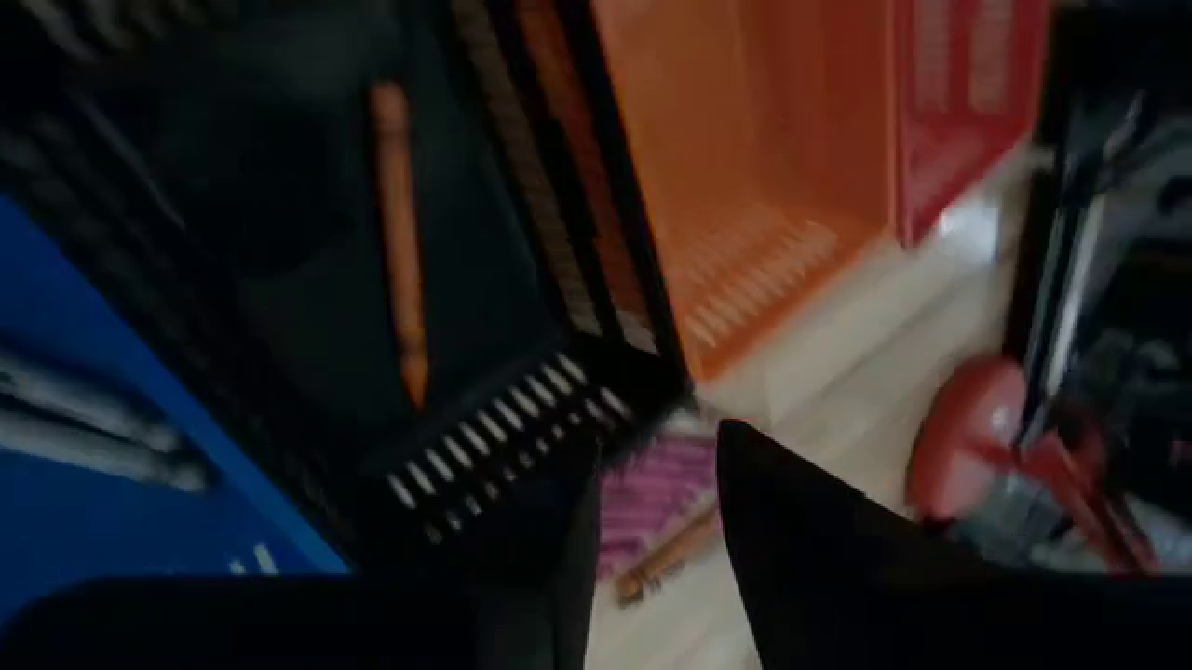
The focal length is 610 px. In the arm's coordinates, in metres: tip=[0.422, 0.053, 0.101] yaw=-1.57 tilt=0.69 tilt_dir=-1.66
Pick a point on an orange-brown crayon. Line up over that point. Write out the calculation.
Orange-brown crayon: pixel (397, 242)
Where the gripper would land: (423, 292)
Error right in the image ≈ -0.006 m
Error up in the image ≈ 0.017 m
Image right, in the arm's axes = (cos(yaw), sin(yaw)) = (cos(-1.57), sin(-1.57)) = (0.001, -1.000)
Image up, in the arm's axes = (-sin(yaw), cos(yaw)) = (1.000, 0.001)
Move = error right · image right + error up · image up = -0.006 · (0.001, -1.000) + 0.017 · (1.000, 0.001) = (0.017, 0.006) m
Target = tip + move = (0.422, 0.053) + (0.017, 0.006) = (0.439, 0.059) m
Length of the move = √(0.017² + 0.006²) = 0.018 m
Lined up before moving (within 0.02 m)? 0.018 < 0.02, so yes
